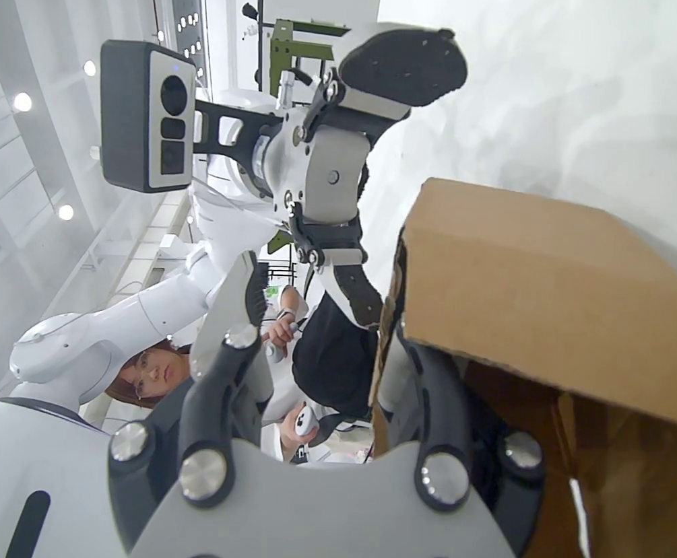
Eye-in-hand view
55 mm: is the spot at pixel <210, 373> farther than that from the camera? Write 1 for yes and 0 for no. 1
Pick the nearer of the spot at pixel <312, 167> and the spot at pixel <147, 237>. the spot at pixel <312, 167>
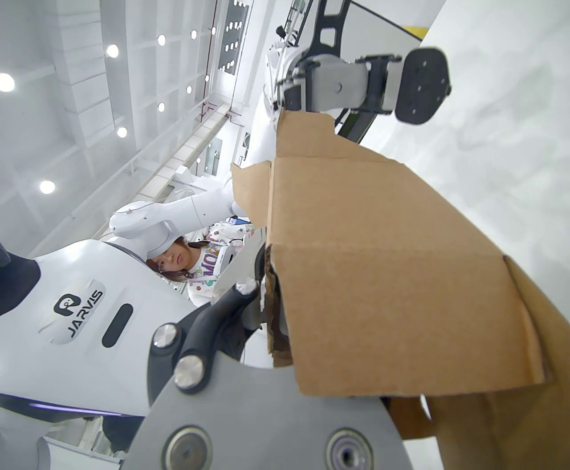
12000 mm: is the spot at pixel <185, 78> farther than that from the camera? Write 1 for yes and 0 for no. 0
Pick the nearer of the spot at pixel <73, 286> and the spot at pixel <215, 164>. the spot at pixel <73, 286>
